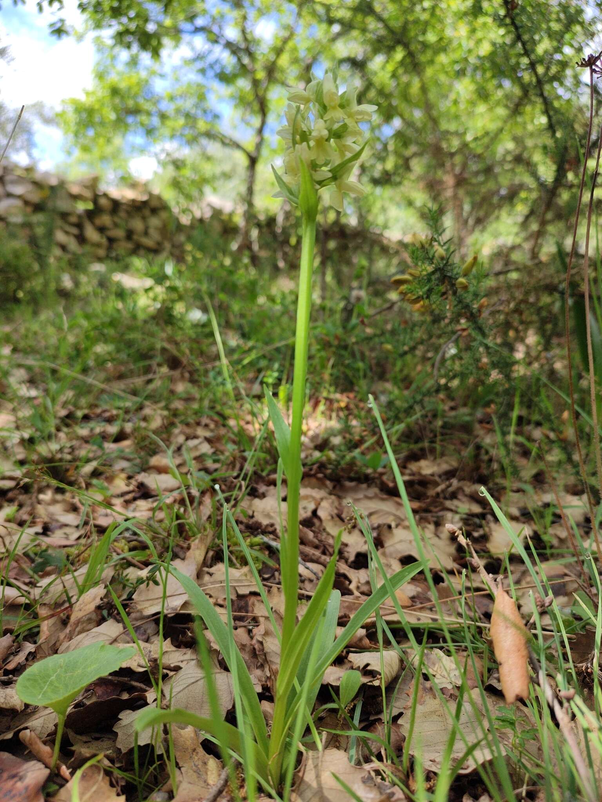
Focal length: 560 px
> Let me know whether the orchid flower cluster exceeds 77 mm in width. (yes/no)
No.
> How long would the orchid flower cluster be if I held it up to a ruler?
53 mm.
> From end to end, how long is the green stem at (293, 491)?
200 mm.
